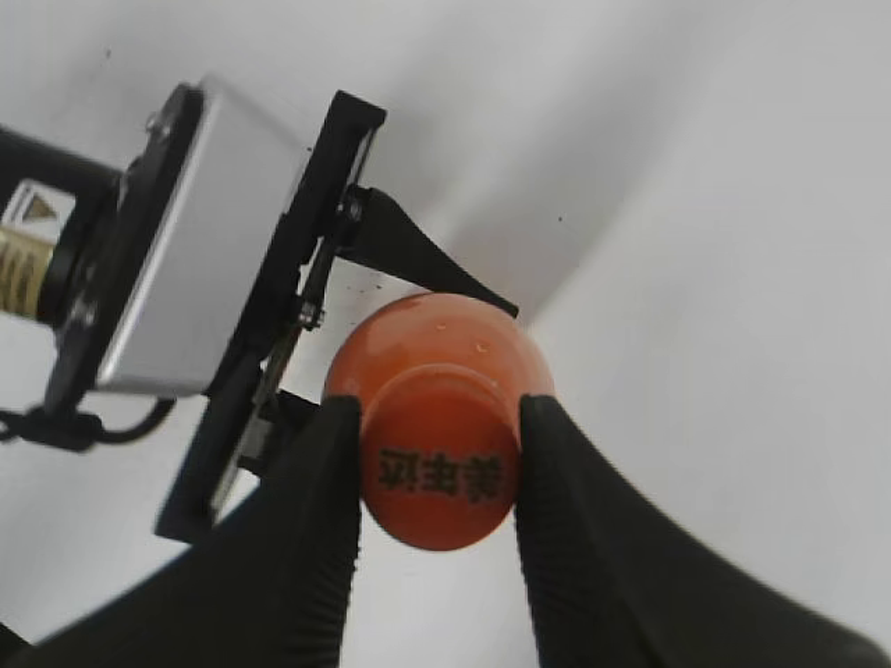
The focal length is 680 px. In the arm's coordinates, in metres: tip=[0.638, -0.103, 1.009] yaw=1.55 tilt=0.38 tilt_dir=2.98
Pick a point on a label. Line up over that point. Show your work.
Label: at (38, 209)
Where the gripper would land: (442, 452)
Gap right in the image ~ -0.110 m
Gap up in the image ~ 0.051 m
Image right, in the arm's axes = (cos(yaw), sin(yaw)) = (cos(1.55), sin(1.55)) = (0.021, 1.000)
Image up, in the arm's axes = (-sin(yaw), cos(yaw)) = (-1.000, 0.021)
Move = gap right * image right + gap up * image up = -0.110 * (0.021, 1.000) + 0.051 * (-1.000, 0.021) = (-0.053, -0.109) m
Goal = tip + move = (0.638, -0.103) + (-0.053, -0.109) = (0.585, -0.212) m
Length of the move = sqrt((-0.053)**2 + (-0.109)**2) = 0.121 m
Lined up before moving (within 0.02 m)? 0.121 >= 0.02, so no
